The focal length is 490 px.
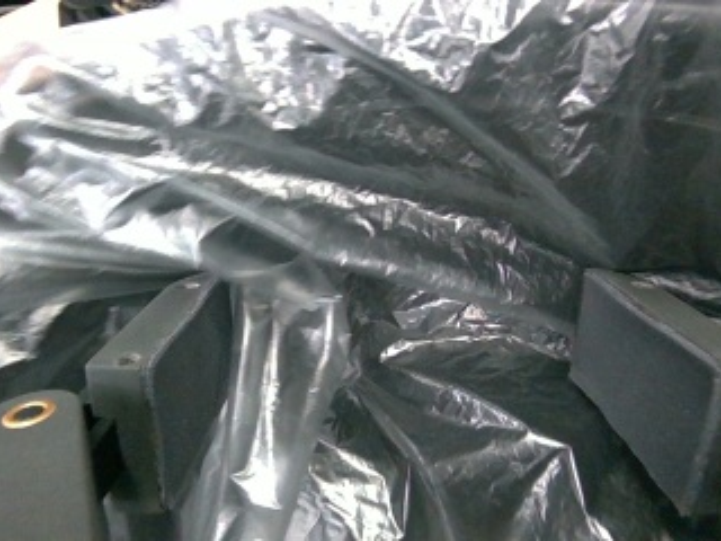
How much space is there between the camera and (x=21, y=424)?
6.0 cm

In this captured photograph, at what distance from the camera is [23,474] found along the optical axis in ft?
0.172

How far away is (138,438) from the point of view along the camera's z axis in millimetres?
68

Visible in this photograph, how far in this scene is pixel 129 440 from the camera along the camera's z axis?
0.068 metres

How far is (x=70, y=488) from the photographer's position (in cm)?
5.1

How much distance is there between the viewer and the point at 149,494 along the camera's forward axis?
7.0cm

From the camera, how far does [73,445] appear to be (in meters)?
0.057
